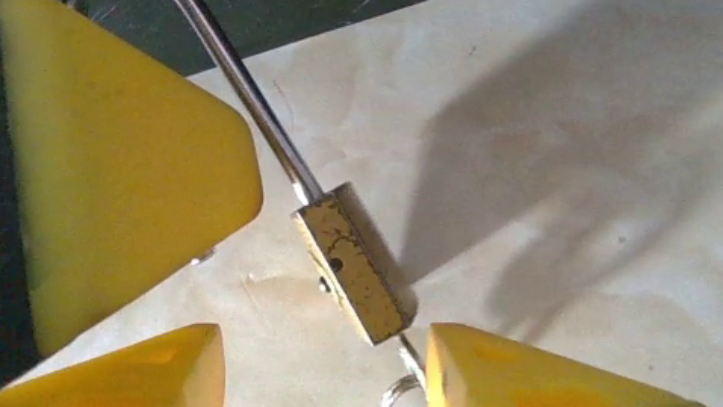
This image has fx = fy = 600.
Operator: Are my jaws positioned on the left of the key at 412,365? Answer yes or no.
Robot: Yes
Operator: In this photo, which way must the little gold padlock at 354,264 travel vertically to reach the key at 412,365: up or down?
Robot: Down
